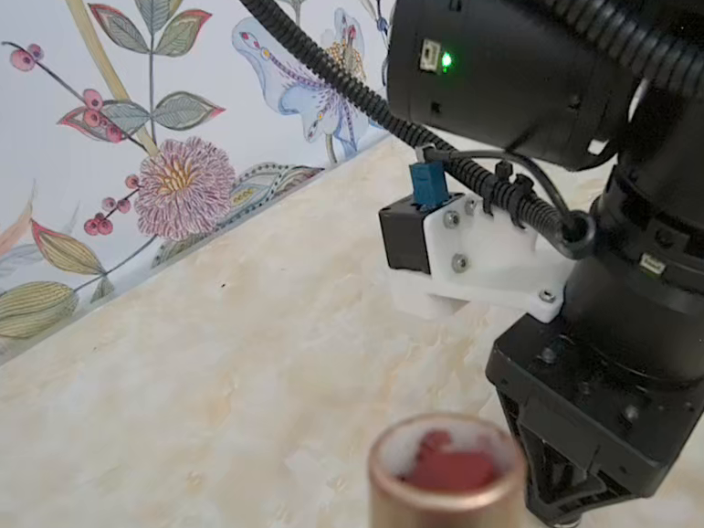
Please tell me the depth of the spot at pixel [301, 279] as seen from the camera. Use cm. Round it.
47 cm

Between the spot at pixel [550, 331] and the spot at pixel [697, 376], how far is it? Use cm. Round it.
5 cm

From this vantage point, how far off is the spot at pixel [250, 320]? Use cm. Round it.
44 cm

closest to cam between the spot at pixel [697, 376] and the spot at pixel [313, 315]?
The spot at pixel [697, 376]

